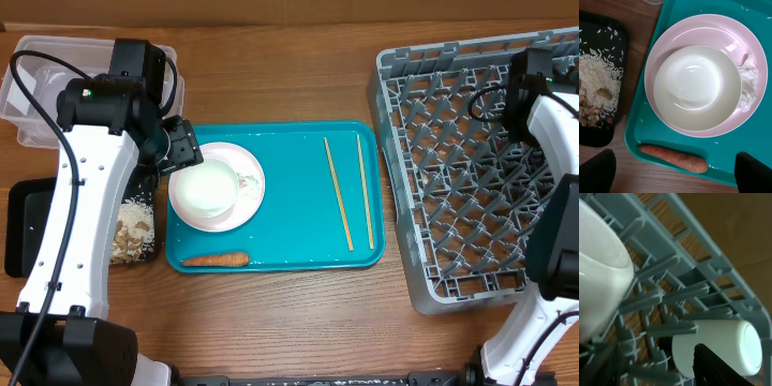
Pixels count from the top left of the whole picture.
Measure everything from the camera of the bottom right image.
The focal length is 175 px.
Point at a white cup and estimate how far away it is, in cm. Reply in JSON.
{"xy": [722, 346], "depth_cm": 18.9}
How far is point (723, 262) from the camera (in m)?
0.240
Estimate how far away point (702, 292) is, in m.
0.220
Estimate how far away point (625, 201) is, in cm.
20.5
